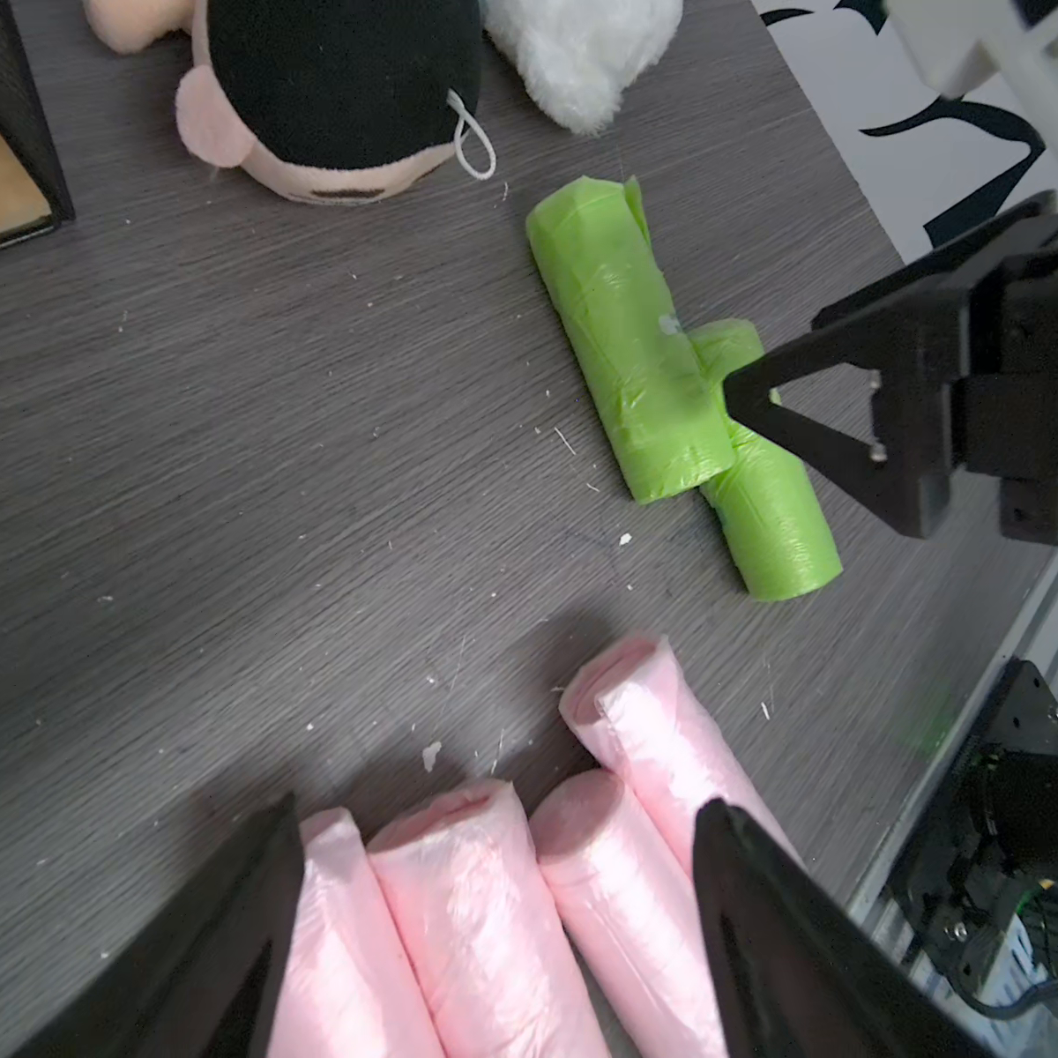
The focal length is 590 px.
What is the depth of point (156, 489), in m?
0.22
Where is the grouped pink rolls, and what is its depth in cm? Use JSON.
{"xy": [476, 915], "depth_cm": 18.9}
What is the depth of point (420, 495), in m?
0.26
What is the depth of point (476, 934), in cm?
18.9
